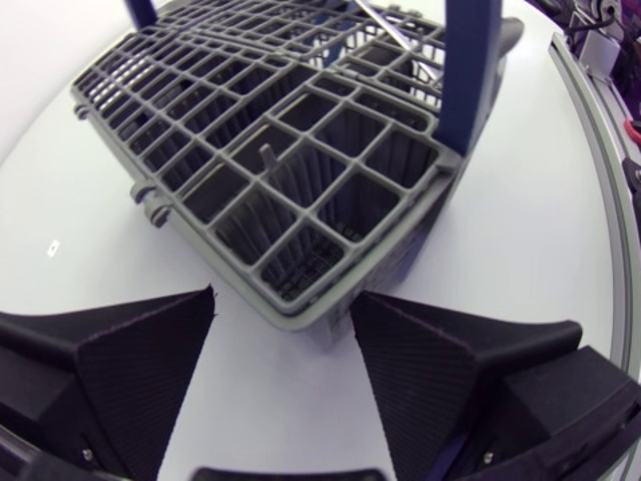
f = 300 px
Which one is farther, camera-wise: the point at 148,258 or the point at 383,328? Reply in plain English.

Of the point at 148,258 and the point at 383,328, the one farther from the camera is the point at 148,258.

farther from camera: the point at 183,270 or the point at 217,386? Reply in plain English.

Of the two, the point at 183,270 and the point at 217,386, the farther is the point at 183,270.

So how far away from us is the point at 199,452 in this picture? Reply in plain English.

In this image, the depth of the point at 199,452 is roughly 143 millimeters.

